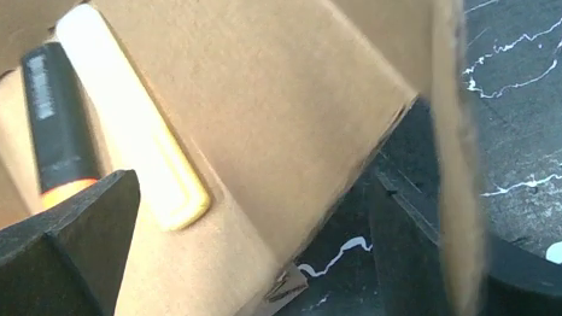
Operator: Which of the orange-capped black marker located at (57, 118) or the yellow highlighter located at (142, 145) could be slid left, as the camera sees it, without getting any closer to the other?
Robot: the orange-capped black marker
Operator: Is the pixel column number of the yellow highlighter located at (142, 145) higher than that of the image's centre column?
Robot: no
